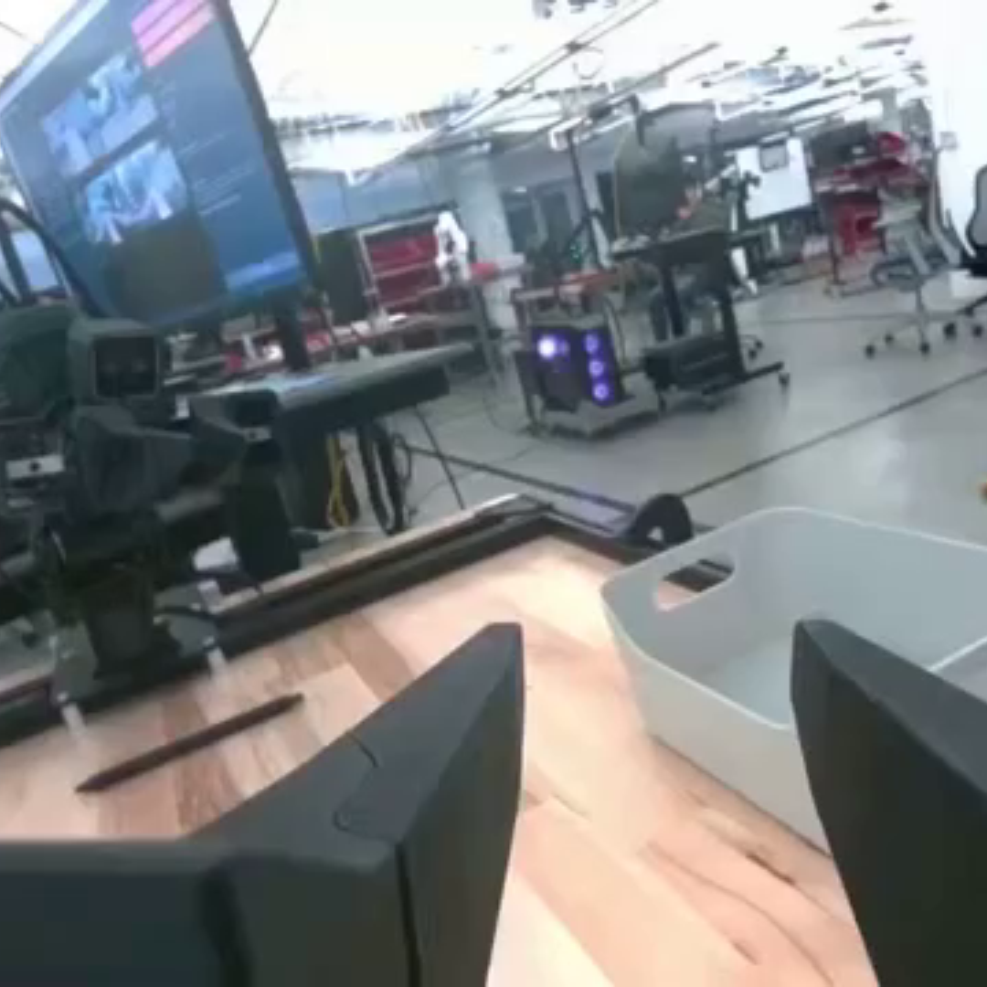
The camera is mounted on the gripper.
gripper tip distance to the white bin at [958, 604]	35.6 centimeters
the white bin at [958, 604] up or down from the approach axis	down
